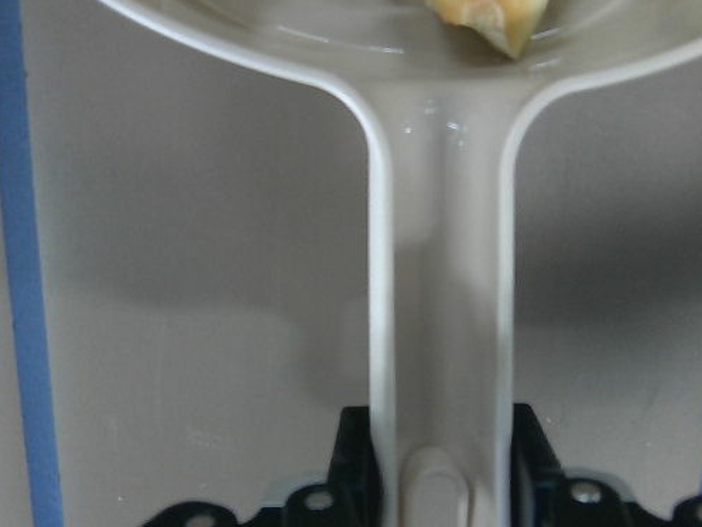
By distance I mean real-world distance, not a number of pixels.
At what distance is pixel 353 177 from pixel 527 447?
106mm

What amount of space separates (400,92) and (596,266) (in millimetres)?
105

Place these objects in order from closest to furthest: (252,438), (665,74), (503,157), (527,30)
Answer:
(503,157) < (527,30) < (665,74) < (252,438)

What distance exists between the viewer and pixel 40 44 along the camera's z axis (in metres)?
0.194

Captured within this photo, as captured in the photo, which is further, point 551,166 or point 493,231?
point 551,166

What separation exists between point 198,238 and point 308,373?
0.057 m

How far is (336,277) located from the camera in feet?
0.699

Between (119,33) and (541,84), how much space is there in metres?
0.122

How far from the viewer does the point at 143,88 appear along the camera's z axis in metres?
0.197

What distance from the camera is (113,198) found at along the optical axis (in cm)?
20.5

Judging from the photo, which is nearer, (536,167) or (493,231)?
(493,231)

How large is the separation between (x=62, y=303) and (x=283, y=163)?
0.082 m

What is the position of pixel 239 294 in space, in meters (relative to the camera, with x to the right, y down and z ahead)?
(-0.035, 0.010, 0.213)

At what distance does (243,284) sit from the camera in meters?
0.213

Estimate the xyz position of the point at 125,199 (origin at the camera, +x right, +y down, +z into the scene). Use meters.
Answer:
(-0.068, -0.019, 0.205)

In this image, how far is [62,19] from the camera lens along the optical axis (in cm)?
19.2

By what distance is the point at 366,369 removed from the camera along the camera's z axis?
22.1 cm

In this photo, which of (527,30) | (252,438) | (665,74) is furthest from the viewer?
(252,438)

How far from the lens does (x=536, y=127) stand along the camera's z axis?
204mm

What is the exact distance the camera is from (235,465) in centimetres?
22.7

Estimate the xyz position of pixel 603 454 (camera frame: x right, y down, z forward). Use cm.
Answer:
(9.1, 6.9, 23.2)

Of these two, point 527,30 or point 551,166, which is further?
point 551,166

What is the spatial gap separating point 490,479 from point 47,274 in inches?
5.84
